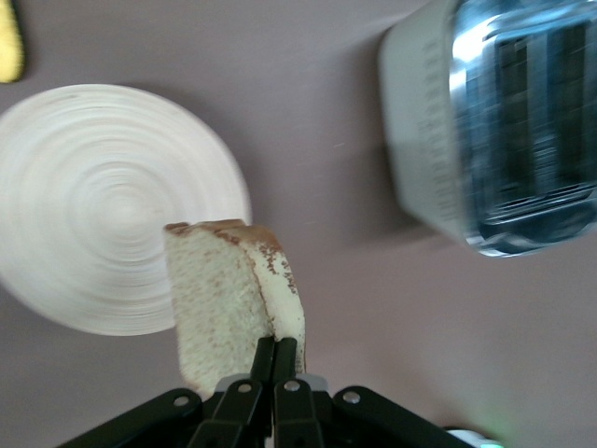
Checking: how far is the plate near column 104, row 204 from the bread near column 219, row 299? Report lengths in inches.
Just about 13.7 in.
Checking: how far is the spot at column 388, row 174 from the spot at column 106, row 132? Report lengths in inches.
Just about 13.8 in.
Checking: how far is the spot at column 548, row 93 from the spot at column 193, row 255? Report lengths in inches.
Just about 12.4 in.
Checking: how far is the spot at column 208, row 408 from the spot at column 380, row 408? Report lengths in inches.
Just about 2.1 in.
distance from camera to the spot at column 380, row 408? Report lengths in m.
I'd say 0.103 m.
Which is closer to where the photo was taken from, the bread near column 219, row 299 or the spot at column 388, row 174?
It's the bread near column 219, row 299.
